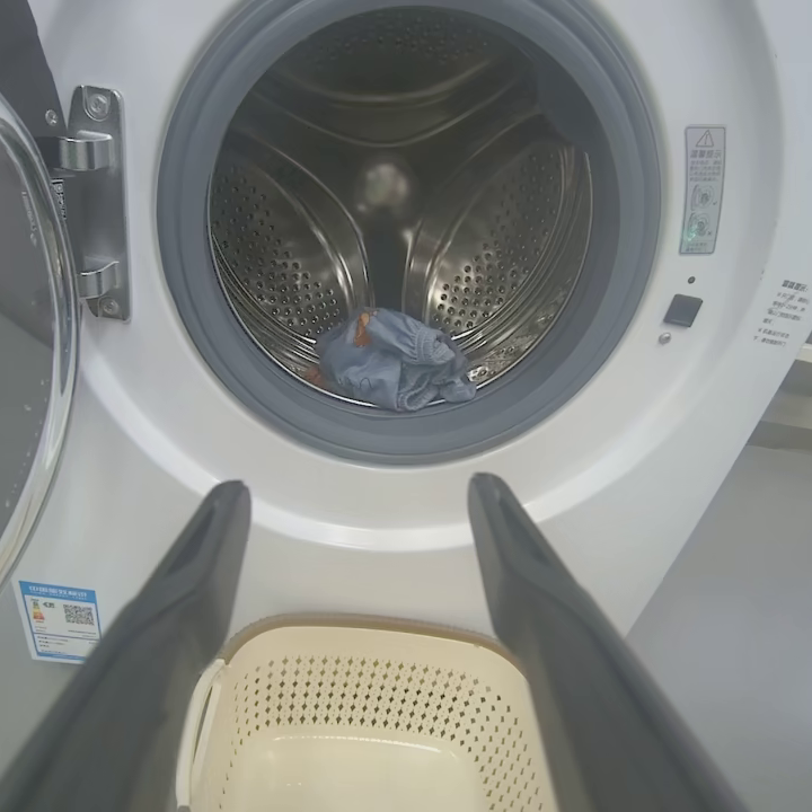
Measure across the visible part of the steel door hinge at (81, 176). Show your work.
Physical size ≈ 11.8 cm
Edge pixels: (78, 87), (87, 301)
Size in pixels = √((87 − 78)² + (301 − 87)²) = 214 px
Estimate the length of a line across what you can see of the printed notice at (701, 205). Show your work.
Physical size ≈ 7.8 cm
Edge pixels: (699, 254), (706, 127)
Size in pixels = √((706 − 699)² + (254 − 127)²) = 127 px
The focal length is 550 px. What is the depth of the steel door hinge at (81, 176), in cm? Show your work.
Distance = focal length × physical size / size in pixels = 550 × 11.8 / 214 = 30.3 cm
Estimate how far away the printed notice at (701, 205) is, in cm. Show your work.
Distance = focal length × physical size / size in pixels = 550 × 7.8 / 127 = 33.8 cm
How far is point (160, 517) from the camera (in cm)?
42.7
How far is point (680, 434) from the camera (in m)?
0.408
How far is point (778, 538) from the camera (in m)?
0.936
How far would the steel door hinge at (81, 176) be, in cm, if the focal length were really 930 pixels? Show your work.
Distance = focal length × physical size / size in pixels = 930 × 11.8 / 214 = 51.3 cm
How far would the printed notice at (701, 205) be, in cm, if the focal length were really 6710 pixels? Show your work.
Distance = focal length × physical size / size in pixels = 6710 × 7.8 / 127 = 412.1 cm
